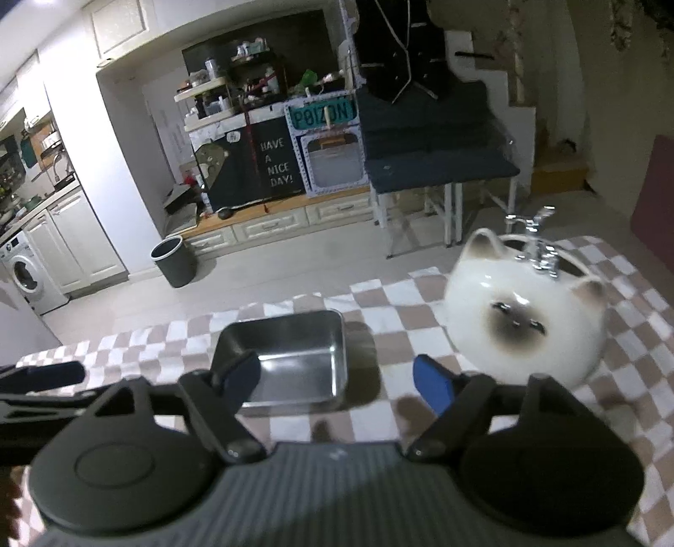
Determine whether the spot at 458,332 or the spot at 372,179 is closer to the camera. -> The spot at 458,332, by the look of it.
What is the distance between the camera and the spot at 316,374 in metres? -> Its depth is about 0.31 m.
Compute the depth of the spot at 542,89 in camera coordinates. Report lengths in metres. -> Looks like 1.67 m.
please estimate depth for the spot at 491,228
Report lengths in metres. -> Maybe 1.72 m.
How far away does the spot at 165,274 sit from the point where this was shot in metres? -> The camera is 1.79 m from the spot at 165,274.
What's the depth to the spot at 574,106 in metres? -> About 1.69 m.
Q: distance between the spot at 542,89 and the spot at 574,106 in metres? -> They're about 0.36 m apart.
